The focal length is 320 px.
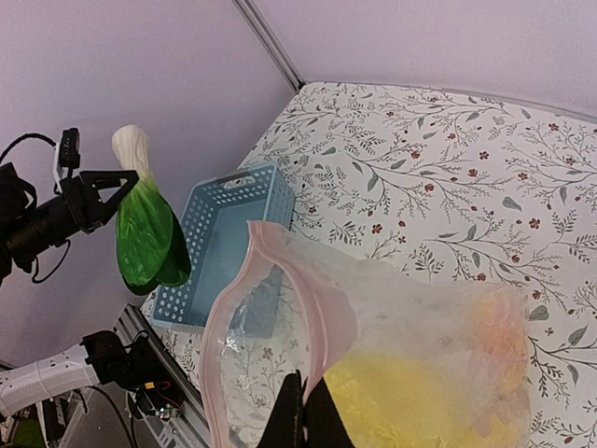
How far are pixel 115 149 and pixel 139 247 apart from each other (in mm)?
161

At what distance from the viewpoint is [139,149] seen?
1.310 feet

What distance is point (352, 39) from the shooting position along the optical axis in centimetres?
59.7

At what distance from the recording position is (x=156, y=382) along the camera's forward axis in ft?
1.57

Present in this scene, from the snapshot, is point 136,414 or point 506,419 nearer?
point 506,419

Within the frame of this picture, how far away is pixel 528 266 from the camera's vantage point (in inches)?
13.06

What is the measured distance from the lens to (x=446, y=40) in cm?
46.7

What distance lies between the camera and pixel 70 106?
46.7 cm

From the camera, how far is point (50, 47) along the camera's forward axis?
396mm

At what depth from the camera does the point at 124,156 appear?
0.39 m

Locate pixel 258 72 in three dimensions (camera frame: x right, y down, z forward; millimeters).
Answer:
(-105, -387, 756)

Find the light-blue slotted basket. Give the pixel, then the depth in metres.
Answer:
[225,238], 0.617 metres

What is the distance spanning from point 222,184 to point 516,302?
53.2cm

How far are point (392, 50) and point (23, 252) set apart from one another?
2.347 ft

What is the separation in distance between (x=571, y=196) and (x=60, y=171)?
70.5 centimetres

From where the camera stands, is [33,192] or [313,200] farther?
[313,200]

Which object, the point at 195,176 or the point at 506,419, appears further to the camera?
the point at 195,176

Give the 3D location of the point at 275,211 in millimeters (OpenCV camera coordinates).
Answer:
(-39, -17, 510)
